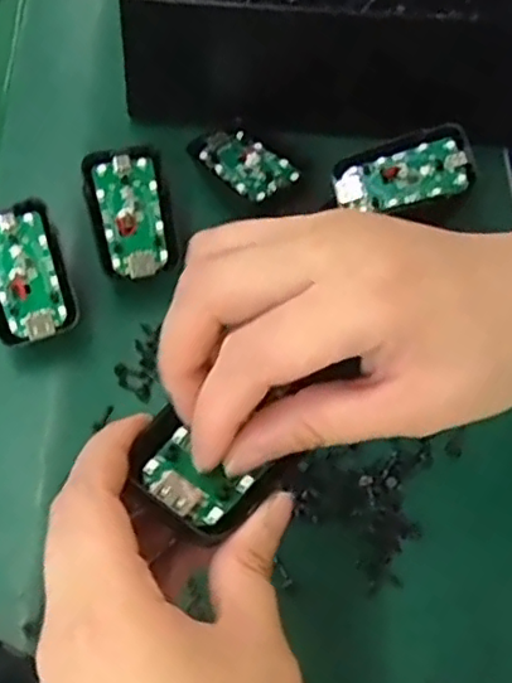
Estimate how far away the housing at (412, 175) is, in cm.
39.5
